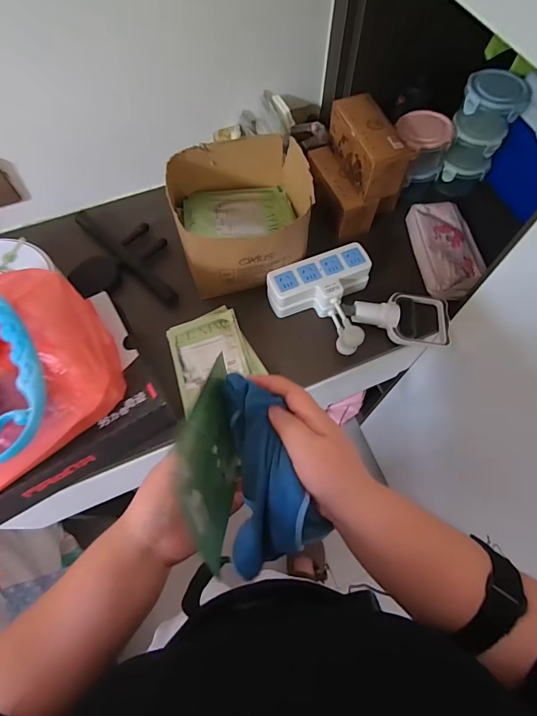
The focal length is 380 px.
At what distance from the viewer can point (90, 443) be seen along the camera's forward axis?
19.55 inches

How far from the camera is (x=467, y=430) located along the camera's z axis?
0.77 meters

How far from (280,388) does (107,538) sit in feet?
0.60

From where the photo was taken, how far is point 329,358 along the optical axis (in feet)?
2.34

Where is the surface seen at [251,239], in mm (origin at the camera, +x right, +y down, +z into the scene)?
(-26, -176, 572)

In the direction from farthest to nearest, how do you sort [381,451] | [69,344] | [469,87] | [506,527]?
[381,451]
[506,527]
[469,87]
[69,344]

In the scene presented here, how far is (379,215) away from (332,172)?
0.14 meters

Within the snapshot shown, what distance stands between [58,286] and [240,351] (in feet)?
0.91

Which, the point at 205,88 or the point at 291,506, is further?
the point at 205,88

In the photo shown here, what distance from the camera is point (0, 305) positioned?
1.458 ft

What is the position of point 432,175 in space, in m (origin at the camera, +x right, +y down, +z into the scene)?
(0.314, -0.351, 0.729)

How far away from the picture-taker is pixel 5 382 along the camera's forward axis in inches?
17.48

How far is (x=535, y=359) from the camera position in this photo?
620 millimetres

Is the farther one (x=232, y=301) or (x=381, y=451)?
(x=381, y=451)

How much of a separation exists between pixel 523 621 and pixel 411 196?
0.80 m

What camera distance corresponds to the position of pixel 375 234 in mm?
777

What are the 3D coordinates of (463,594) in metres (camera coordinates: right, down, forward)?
(0.141, 0.171, 0.280)

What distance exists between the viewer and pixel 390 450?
107.2 centimetres

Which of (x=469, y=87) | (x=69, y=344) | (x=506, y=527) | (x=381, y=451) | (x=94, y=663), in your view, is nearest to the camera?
(x=94, y=663)

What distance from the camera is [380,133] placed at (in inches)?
24.47

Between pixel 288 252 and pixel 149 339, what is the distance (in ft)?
0.89

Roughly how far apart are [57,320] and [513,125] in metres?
0.81
